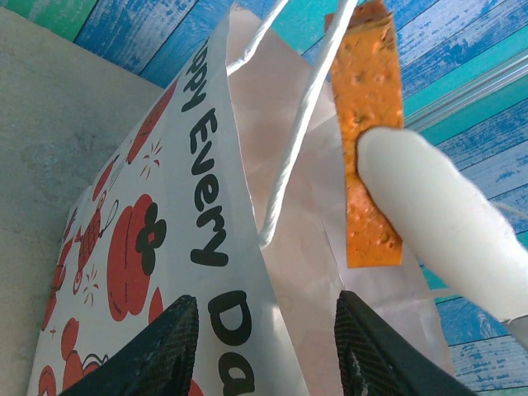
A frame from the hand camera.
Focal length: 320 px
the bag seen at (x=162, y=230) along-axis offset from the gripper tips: 4.4 centimeters.
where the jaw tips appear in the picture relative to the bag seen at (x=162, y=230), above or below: Below.
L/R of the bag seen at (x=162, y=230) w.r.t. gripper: Left.
